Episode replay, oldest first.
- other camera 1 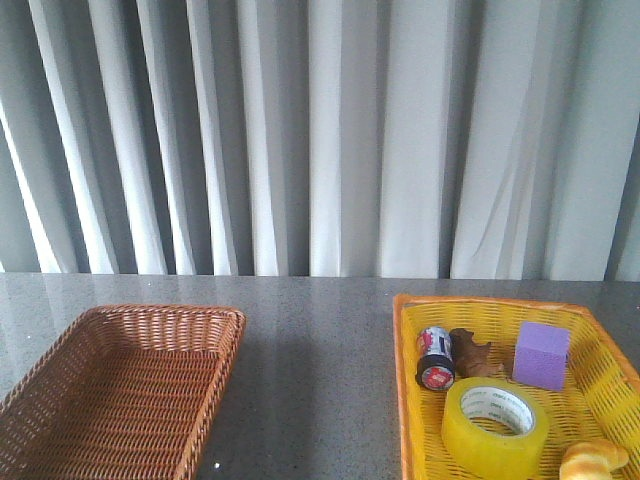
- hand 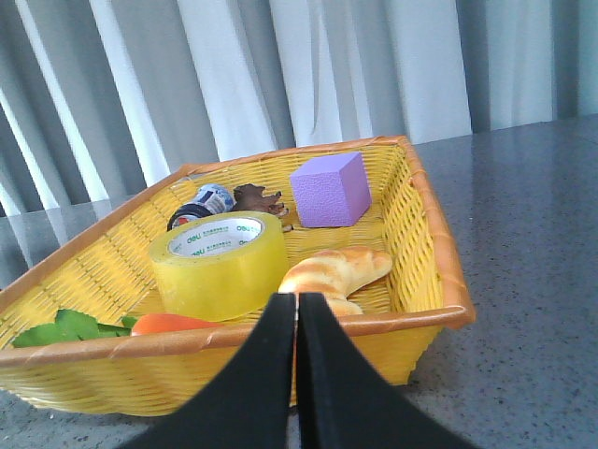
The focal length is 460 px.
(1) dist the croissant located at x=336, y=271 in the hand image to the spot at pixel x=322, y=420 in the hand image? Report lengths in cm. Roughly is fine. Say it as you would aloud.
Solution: twenty-six centimetres
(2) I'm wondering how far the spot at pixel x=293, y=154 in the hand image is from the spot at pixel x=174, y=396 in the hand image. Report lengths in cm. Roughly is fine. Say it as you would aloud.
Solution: thirty-six centimetres
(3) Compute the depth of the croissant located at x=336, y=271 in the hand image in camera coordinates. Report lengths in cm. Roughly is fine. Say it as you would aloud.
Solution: thirty-two centimetres
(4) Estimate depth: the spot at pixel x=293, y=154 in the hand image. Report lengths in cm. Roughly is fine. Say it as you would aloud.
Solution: fifty-six centimetres
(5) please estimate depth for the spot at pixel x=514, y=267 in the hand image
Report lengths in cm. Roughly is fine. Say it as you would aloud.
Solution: thirty-five centimetres
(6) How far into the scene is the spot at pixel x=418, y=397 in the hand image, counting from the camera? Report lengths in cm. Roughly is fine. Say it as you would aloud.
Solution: twenty-five centimetres
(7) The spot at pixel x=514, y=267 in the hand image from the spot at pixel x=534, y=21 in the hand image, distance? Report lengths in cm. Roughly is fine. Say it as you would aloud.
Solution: forty-seven centimetres
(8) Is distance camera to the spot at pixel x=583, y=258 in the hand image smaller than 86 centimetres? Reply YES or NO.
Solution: YES
